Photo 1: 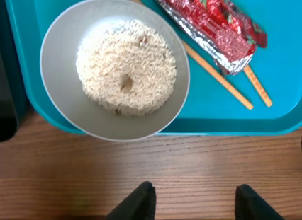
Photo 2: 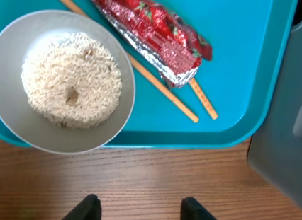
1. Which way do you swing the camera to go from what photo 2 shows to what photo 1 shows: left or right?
left
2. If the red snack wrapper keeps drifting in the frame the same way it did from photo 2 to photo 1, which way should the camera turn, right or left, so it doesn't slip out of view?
right
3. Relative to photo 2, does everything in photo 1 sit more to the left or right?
right
